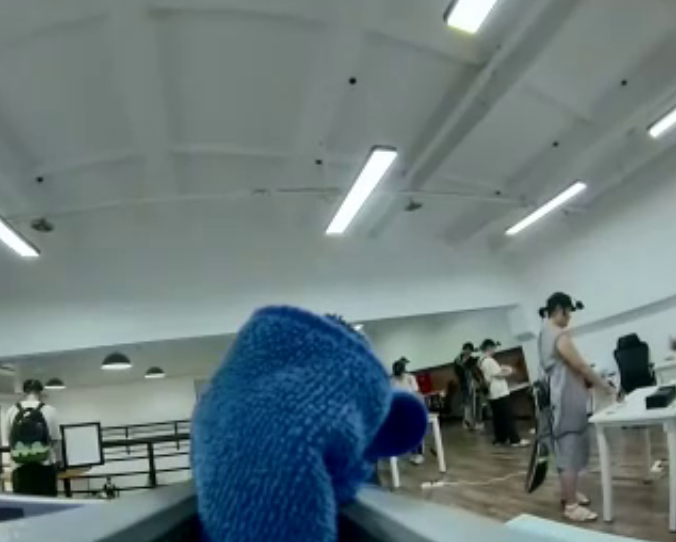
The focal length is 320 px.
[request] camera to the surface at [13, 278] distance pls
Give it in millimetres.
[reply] 2730
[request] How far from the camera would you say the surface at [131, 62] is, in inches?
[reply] 75.0
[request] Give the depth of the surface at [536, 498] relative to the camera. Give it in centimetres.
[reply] 221.3
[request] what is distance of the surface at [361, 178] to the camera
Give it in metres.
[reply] 2.485
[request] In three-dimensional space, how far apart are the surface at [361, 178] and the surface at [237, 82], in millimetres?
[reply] 1257
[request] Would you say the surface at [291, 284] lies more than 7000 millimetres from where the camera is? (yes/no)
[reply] no
